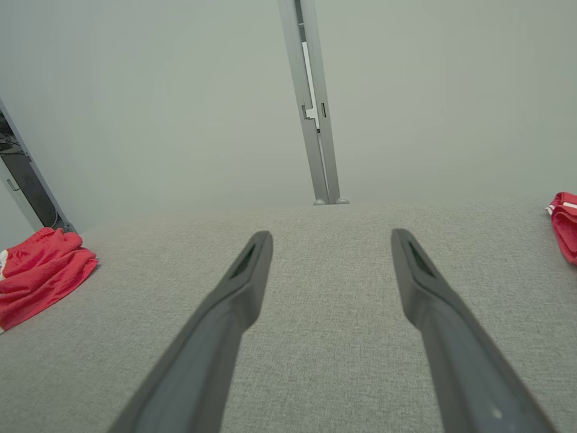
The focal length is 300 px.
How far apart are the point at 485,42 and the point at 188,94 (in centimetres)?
73.6

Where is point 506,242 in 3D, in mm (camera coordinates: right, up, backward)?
(247, -30, -310)

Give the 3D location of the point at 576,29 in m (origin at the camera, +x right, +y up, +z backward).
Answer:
(0.576, 0.379, -0.511)

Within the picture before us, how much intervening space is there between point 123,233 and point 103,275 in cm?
15.8

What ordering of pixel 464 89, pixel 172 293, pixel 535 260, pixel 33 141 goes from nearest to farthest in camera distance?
pixel 535 260, pixel 172 293, pixel 464 89, pixel 33 141

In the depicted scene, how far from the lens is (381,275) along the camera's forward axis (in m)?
0.31

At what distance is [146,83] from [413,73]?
0.71 m

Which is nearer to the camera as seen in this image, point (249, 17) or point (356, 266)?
point (356, 266)

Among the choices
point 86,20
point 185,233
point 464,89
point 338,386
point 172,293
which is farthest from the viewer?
point 86,20

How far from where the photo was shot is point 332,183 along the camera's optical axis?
0.83 meters

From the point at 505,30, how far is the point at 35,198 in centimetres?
154.0

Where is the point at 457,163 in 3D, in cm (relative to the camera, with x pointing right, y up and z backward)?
(42.4, 13.3, -70.2)

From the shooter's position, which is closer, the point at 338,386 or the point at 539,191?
the point at 338,386

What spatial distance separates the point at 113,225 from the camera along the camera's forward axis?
65.4 cm

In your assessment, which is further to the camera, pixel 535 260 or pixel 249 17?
pixel 249 17

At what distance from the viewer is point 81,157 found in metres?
1.06

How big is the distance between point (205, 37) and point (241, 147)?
283 mm

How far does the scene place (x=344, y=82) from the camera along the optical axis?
0.70m

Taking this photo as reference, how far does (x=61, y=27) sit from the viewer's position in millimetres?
859

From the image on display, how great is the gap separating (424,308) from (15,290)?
0.51 metres

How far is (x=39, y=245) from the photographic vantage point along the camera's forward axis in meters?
0.49

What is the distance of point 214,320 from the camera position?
0.07 meters

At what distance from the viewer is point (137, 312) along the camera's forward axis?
13.72 inches
